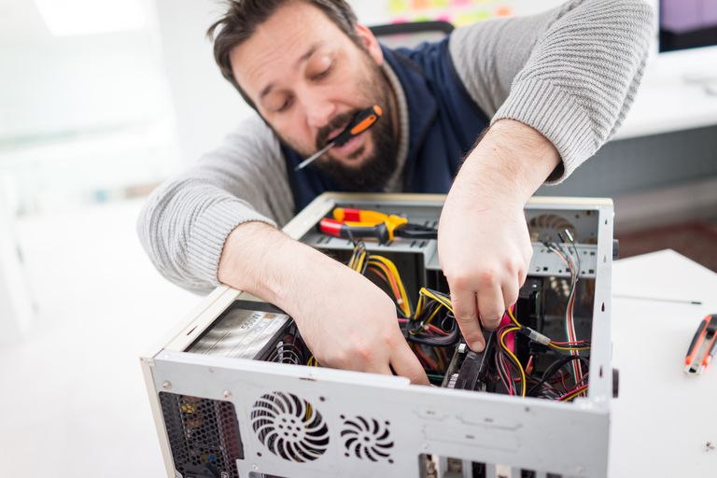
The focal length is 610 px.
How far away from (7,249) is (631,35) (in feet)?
5.93

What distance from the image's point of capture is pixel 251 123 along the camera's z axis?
1.23 metres

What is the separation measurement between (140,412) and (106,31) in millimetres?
1811

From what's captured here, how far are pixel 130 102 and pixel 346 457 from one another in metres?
2.57

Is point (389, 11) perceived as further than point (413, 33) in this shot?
Yes

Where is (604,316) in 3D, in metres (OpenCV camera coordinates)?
(0.22, 0.07, 0.55)

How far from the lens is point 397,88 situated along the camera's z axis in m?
1.18

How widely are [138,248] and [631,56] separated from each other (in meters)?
1.97

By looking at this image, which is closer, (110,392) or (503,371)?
(503,371)

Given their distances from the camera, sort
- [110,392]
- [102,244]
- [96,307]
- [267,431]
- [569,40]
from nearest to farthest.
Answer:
[267,431], [569,40], [110,392], [96,307], [102,244]

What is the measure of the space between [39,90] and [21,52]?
16 centimetres

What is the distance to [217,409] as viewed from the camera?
0.56m

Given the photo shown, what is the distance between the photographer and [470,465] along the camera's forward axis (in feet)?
1.59

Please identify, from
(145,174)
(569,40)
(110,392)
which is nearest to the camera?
(569,40)

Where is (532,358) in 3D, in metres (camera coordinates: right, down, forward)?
(0.19, 0.13, 0.65)

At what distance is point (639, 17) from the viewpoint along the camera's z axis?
2.73 feet

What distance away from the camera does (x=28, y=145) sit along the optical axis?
2.74 m

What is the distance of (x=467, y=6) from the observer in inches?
86.7

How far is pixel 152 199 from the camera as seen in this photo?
90 centimetres

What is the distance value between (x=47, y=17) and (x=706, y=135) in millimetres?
2561

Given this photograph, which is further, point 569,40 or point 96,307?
point 96,307

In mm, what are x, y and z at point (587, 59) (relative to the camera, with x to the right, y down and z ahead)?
(291, -228, 774)

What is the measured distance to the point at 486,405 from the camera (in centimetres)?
44
